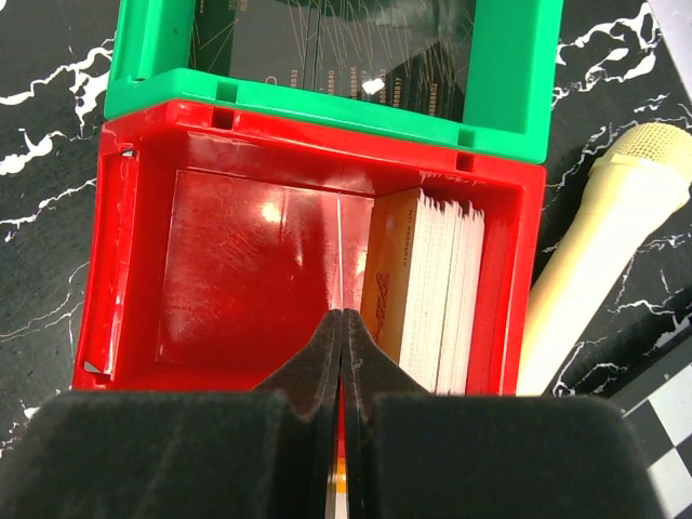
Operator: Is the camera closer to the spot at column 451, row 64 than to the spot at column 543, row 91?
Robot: no
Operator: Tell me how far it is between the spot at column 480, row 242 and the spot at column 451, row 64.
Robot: 11.1cm
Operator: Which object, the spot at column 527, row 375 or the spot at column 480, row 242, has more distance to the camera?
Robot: the spot at column 527, row 375
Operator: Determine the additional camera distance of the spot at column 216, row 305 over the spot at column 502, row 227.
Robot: 4.3cm
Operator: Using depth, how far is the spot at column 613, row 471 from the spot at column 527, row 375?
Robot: 21.1cm
